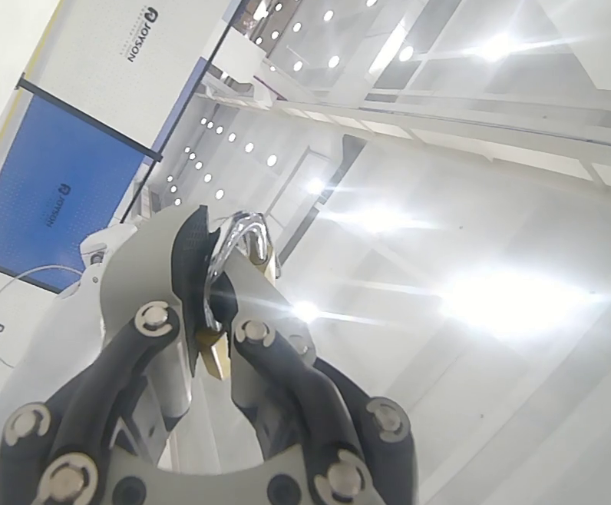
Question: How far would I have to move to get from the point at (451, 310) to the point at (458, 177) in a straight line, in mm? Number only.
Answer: 1793

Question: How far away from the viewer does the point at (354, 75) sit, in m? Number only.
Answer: 5.694

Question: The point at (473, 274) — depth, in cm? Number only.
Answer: 524.9

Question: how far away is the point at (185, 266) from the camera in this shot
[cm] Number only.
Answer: 10.7

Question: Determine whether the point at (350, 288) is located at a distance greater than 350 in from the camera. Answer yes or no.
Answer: No.

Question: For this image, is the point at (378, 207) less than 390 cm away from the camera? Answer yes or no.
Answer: No.

